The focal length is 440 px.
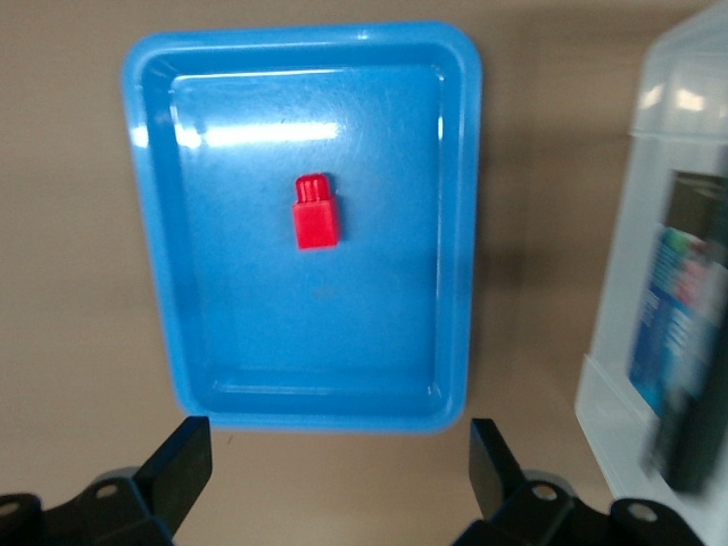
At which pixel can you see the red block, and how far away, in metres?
(314, 214), 0.328 metres

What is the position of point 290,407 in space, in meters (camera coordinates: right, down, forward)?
(-0.071, 0.120, 0.408)

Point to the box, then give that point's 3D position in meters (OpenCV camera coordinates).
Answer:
(684,171), at (0.197, -0.067, 0.272)

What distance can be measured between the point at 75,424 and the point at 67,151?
0.889 ft

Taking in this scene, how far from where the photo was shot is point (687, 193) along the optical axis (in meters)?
0.248

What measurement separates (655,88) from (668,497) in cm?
27.6

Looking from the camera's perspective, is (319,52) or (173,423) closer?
(319,52)

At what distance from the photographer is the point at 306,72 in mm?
331

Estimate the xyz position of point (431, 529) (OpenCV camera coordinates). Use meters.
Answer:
(0.067, 0.263, 0.458)

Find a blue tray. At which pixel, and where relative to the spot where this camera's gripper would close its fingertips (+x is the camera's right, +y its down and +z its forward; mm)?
(159,283), offset (-164, -57, 203)

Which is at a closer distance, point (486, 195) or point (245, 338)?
point (486, 195)

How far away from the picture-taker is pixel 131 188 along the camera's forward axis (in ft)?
1.211

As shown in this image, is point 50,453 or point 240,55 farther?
point 50,453

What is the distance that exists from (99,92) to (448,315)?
333mm

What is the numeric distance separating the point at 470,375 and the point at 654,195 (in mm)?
206

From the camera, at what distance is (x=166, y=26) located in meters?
0.330

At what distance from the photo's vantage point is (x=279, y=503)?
459 mm

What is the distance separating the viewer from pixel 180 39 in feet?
1.004

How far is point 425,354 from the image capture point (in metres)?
0.395

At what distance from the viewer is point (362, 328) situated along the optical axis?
0.391 m
